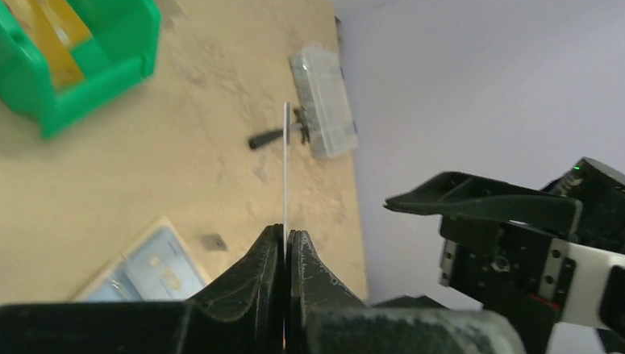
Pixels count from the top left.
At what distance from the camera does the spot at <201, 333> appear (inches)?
Around 1.5 in
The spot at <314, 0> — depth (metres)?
Around 0.771 m
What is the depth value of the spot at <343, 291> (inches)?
Around 3.1 in
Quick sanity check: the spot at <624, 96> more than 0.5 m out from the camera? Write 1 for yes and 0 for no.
1
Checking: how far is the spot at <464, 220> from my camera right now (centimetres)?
Around 29.5 cm
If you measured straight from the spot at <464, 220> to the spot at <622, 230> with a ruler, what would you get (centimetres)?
Around 12.5 cm
